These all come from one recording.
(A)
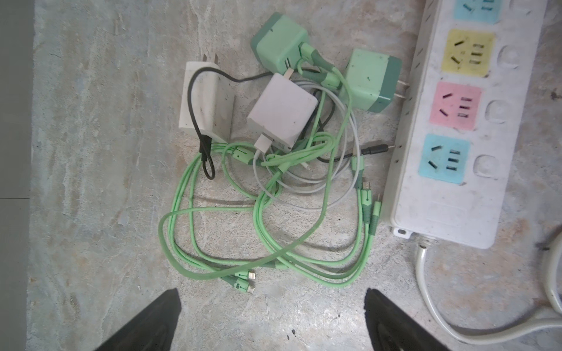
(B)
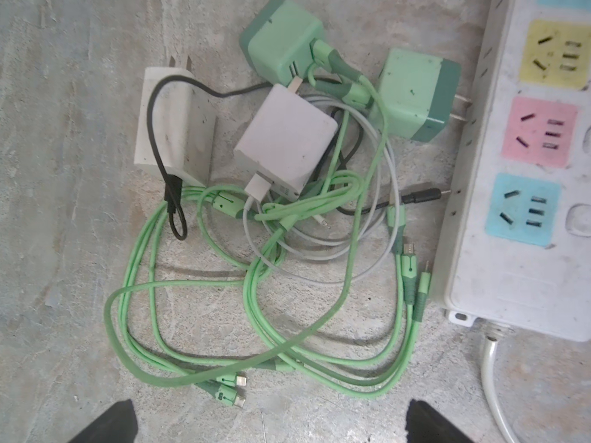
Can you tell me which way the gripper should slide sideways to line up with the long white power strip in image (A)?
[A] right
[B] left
A
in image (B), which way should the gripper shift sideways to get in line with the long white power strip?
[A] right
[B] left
A
